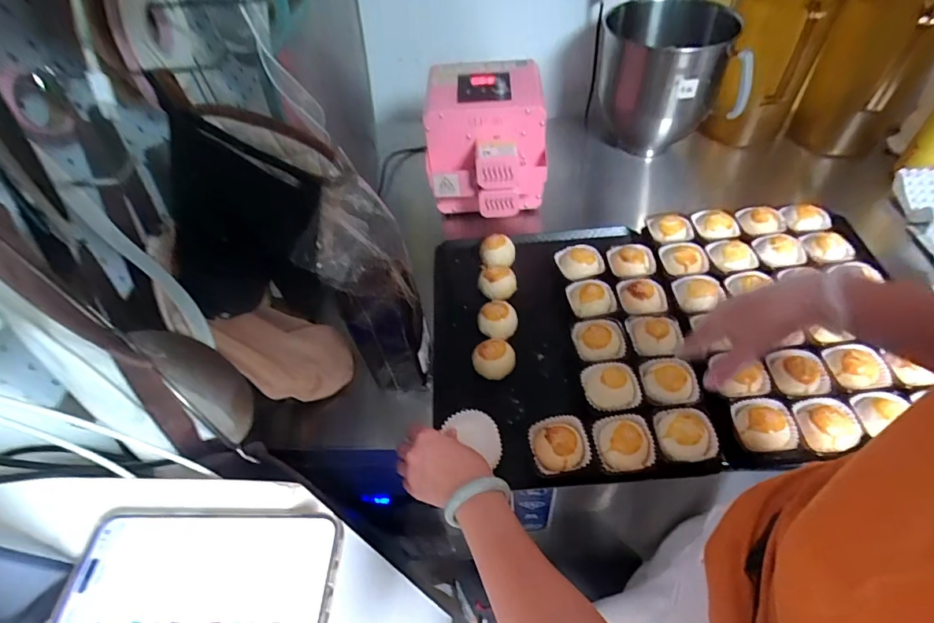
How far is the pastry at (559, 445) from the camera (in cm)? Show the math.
Edge pixels: (531, 451), (587, 437)
Physical size ≈ 6.9 cm
Apparent size = √((587 - 531)² + (451 - 437)²) = 58 px
Focal length ≈ 460 px
Depth = focal length · physical size / apparent size = 460 · 6.9 / 58 = 54.7 cm
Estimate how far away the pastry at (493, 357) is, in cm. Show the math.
Edge pixels: (471, 359), (515, 359)
Physical size ≈ 6.1 cm
Apparent size = 515 - 471 = 44 px
Depth = focal length · physical size / apparent size = 460 · 6.1 / 44 = 63.8 cm
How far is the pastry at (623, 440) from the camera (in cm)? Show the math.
Edge pixels: (594, 443), (653, 443)
Physical size ≈ 7.0 cm
Apparent size = 653 - 594 = 59 px
Depth = focal length · physical size / apparent size = 460 · 7.0 / 59 = 54.6 cm
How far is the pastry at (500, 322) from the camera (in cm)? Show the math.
Edge pixels: (477, 320), (518, 320)
Physical size ≈ 6.0 cm
Apparent size = 518 - 477 = 41 px
Depth = focal length · physical size / apparent size = 460 · 6.0 / 41 = 67.3 cm
